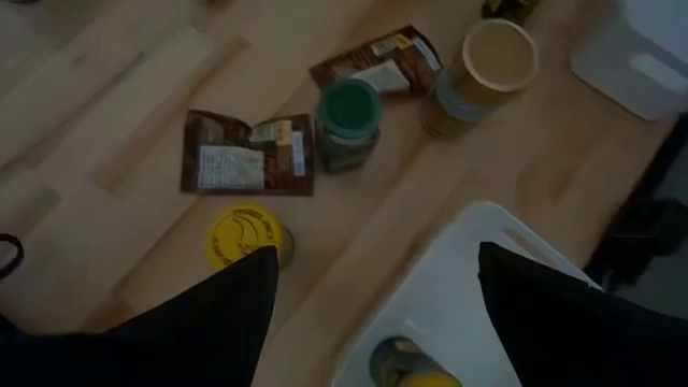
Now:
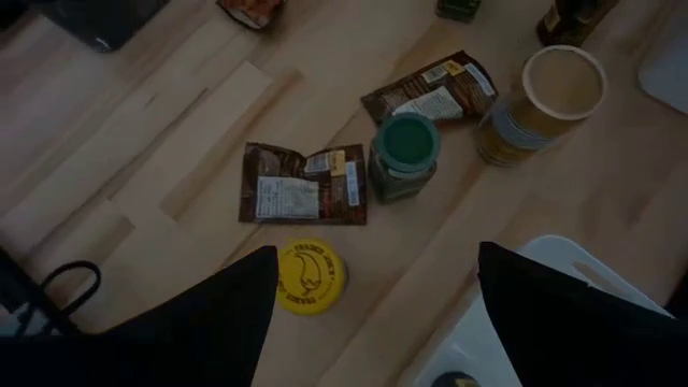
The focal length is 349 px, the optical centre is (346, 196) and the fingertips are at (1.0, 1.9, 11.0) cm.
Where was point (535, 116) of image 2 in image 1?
[474, 88]
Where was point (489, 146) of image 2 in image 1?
[433, 120]
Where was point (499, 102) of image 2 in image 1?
[442, 75]
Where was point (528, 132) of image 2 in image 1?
[468, 104]
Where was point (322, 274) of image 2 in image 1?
[260, 239]
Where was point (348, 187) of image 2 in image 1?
[294, 157]
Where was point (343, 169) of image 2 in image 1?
[289, 139]
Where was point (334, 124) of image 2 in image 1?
[282, 94]
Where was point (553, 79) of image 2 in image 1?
[490, 50]
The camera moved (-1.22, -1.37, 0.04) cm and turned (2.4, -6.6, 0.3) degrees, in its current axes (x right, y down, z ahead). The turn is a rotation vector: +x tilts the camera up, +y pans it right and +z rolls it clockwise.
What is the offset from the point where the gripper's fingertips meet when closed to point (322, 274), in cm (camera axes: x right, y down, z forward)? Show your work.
In image 1: (260, 239)
Lens distortion: small
With the camera's turn undone = (260, 239) rotated by (-2.4, 6.6, -0.3) degrees = (302, 253)
Shift in y = 253 - 274 = -21 px
Pixels from centre = 253 - 196 = 57 px
Depth = (focal length * move down - pixels from centre * move ahead) / shift = (349 * (-1.37) - 57 * 0.04) / (-21) = (-478.13 - 2.28) / (-21) = -480.41 / (-21) = 22.9 cm
Right of the camera = (x - centre x) * depth / focal length = (322 - 346) * 22.9 / 349 = -1.6 cm
Down from the camera = (y - centre y) * depth / focal length = (274 - 196) * 22.9 / 349 = 5.1 cm
Offset = (right, down, depth) - fingertips = (-1.6, 5.1, 22.9) - (1.0, 1.9, 11.0) = (-2.6, 3.2, 11.9) cm
Would closing now pinch that exact spot? no
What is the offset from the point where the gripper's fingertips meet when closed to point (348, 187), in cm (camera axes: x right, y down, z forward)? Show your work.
In image 1: (294, 157)
Lens distortion: small
With the camera's turn undone = (294, 157) rotated by (-2.4, 6.6, -0.3) degrees = (335, 172)
Shift in y = 172 - 187 = -15 px
Pixels from centre = 172 - 196 = -24 px
Depth = (focal length * move down - pixels from centre * move ahead) / shift = (349 * (-1.37) - (-24) * 0.04) / (-15) = (-478.13 - (-0.96)) / (-15) = -477.17 / (-15) = 31.8 cm
Right of the camera = (x - centre x) * depth / focal length = (348 - 346) * 31.8 / 349 = 0.2 cm
Down from the camera = (y - centre y) * depth / focal length = (187 - 196) * 31.8 / 349 = -0.8 cm
Offset = (right, down, depth) - fingertips = (0.2, -0.8, 31.8) - (1.0, 1.9, 11.0) = (-0.8, -2.7, 20.8) cm
Would closing now pinch that exact spot? no
